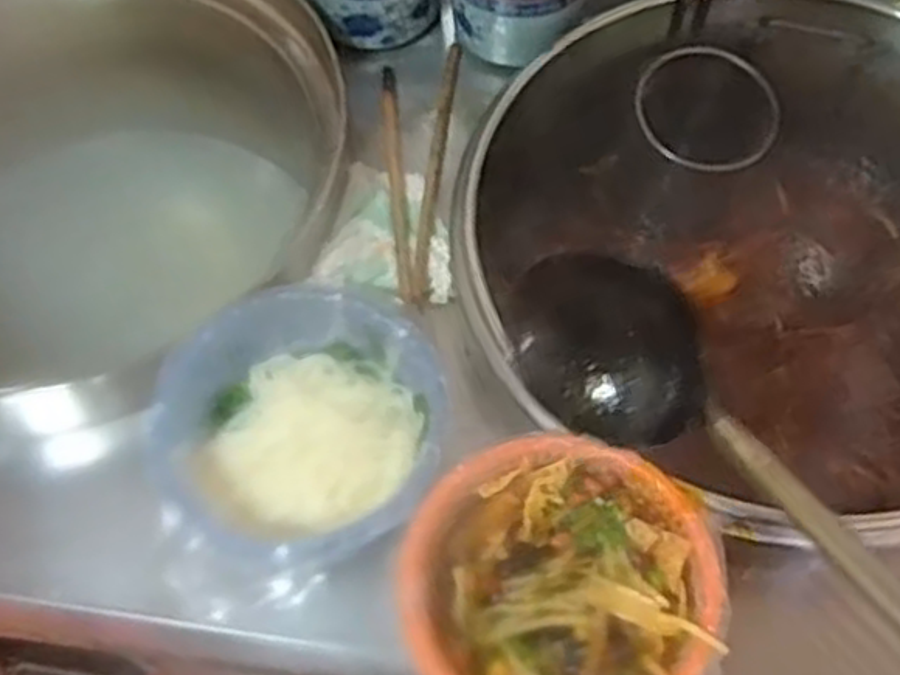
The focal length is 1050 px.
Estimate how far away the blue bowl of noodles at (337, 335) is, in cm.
68.2
